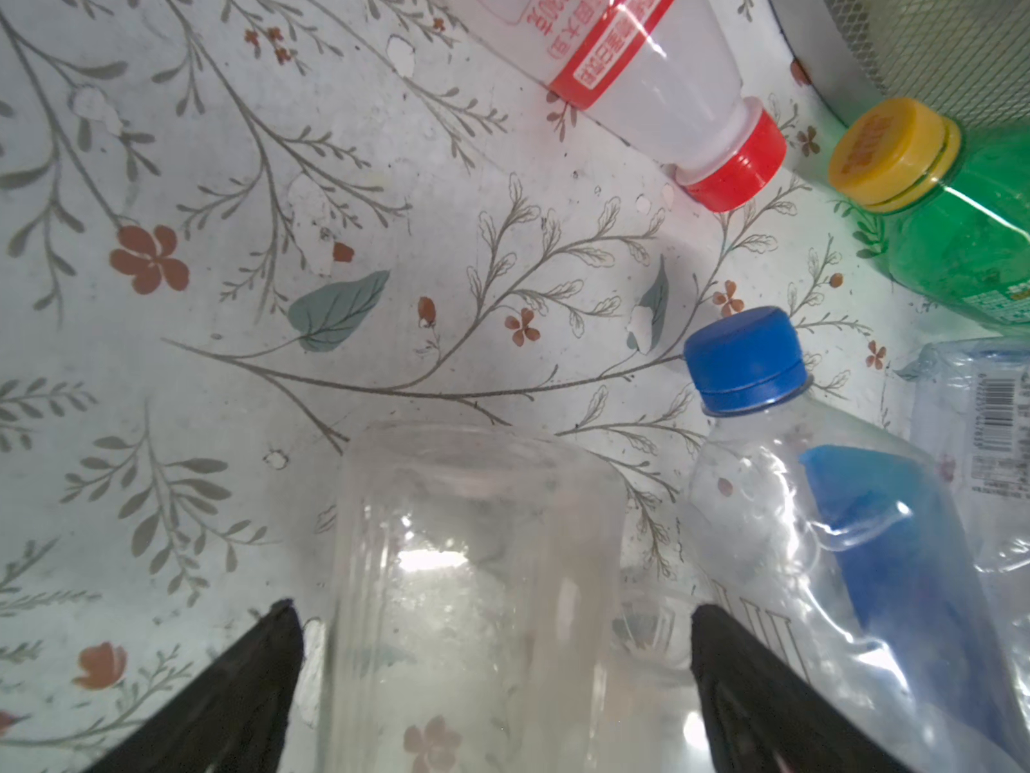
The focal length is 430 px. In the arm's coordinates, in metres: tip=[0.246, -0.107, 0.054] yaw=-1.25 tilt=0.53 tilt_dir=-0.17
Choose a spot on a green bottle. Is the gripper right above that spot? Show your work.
Green bottle: at (1007, 218)
Going straight down, the gripper lands at: (469, 548)
Offset right in the image ≈ 0.174 m
Offset up in the image ≈ 0.101 m
Image right, in the arm's axes = (cos(yaw), sin(yaw)) = (cos(-1.25), sin(-1.25)) = (0.315, -0.949)
Image up, in the arm's axes = (-sin(yaw), cos(yaw)) = (0.949, 0.315)
Move = offset right × image right + offset up × image up = 0.174 × (0.315, -0.949) + 0.101 × (0.949, 0.315) = (0.151, -0.133) m
Goal = tip + move = (0.246, -0.107) + (0.151, -0.133) = (0.397, -0.240) m
Length of the move = √(0.151² + (-0.133)²) = 0.201 m
Lined up (within 0.02 m)? 0.201 ≥ 0.02, so no
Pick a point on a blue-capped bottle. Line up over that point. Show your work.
Blue-capped bottle: at (823, 529)
Going straight down, the gripper lands at: (469, 548)
Offset right in the image ≈ 0.085 m
Offset up in the image ≈ 0.014 m
Image right, in the arm's axes = (cos(yaw), sin(yaw)) = (cos(-1.25), sin(-1.25)) = (0.315, -0.949)
Image up, in the arm's axes = (-sin(yaw), cos(yaw)) = (0.949, 0.315)
Move = offset right × image right + offset up × image up = 0.085 × (0.315, -0.949) + 0.014 × (0.949, 0.315) = (0.040, -0.076) m
Goal = tip + move = (0.246, -0.107) + (0.040, -0.076) = (0.286, -0.183) m
Length of the move = √(0.040² + (-0.076)²) = 0.086 m
Lined up to begin with (within 0.02 m)? 0.086 ≥ 0.02, so no
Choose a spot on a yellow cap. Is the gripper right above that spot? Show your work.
Yellow cap: at (895, 154)
Going straight down, the gripper lands at: (469, 548)
Offset right in the image ≈ 0.132 m
Offset up in the image ≈ 0.118 m
Image right, in the arm's axes = (cos(yaw), sin(yaw)) = (cos(-1.25), sin(-1.25)) = (0.315, -0.949)
Image up, in the arm's axes = (-sin(yaw), cos(yaw)) = (0.949, 0.315)
Move = offset right × image right + offset up × image up = 0.132 × (0.315, -0.949) + 0.118 × (0.949, 0.315) = (0.154, -0.088) m
Goal = tip + move = (0.246, -0.107) + (0.154, -0.088) = (0.400, -0.195) m
Length of the move = √(0.154² + (-0.088)²) = 0.177 m
Lined up (within 0.02 m)? 0.177 ≥ 0.02, so no
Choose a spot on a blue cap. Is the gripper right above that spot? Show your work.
Blue cap: at (745, 355)
Going straight down, the gripper lands at: (469, 548)
Offset right in the image ≈ 0.073 m
Offset up in the image ≈ 0.057 m
Image right, in the arm's axes = (cos(yaw), sin(yaw)) = (cos(-1.25), sin(-1.25)) = (0.315, -0.949)
Image up, in the arm's axes = (-sin(yaw), cos(yaw)) = (0.949, 0.315)
Move = offset right × image right + offset up × image up = 0.073 × (0.315, -0.949) + 0.057 × (0.949, 0.315) = (0.077, -0.051) m
Goal = tip + move = (0.246, -0.107) + (0.077, -0.051) = (0.323, -0.158) m
Length of the move = √(0.077² + (-0.051)²) = 0.092 m
Lined up (within 0.02 m)? 0.092 ≥ 0.02, so no
